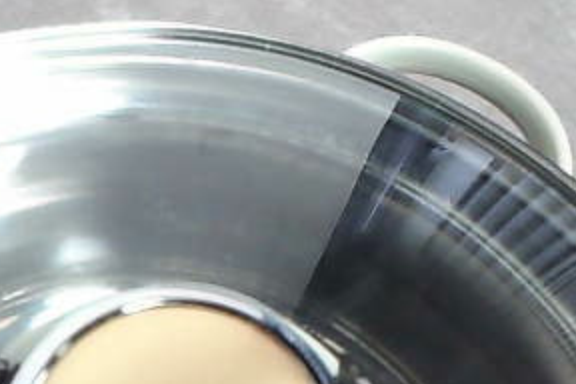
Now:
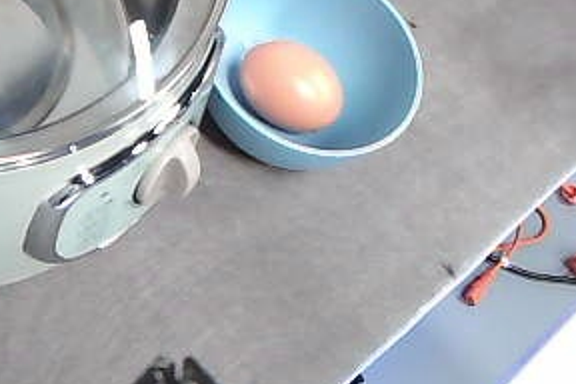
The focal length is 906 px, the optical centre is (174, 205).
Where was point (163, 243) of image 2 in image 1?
out of view
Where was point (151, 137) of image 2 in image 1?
out of view
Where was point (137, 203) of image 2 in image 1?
out of view
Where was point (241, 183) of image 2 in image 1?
out of view
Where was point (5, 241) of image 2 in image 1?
out of view
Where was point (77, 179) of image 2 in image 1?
out of view
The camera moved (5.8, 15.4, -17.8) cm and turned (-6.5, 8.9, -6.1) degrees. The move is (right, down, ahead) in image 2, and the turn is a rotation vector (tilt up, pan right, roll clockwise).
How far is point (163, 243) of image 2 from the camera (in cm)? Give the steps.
Same point in image 1: out of view, so can't triangulate
Estimated depth ≈ 45.3 cm
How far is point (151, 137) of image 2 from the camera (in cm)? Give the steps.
Same point in image 1: out of view, so can't triangulate
Estimated depth ≈ 33.5 cm
